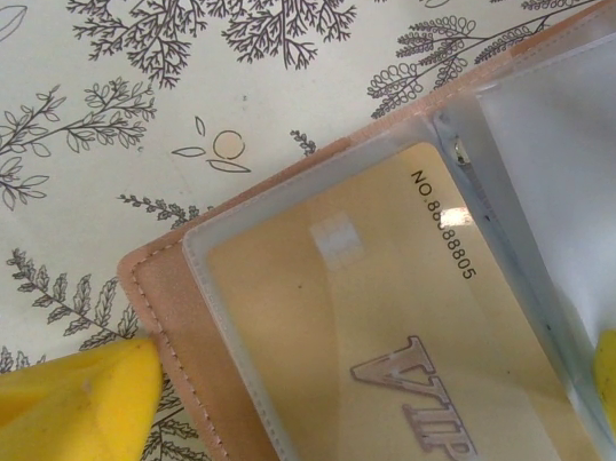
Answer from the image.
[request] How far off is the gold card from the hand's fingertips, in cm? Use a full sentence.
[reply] The separation between the fingertips and the gold card measures 0.7 centimetres.
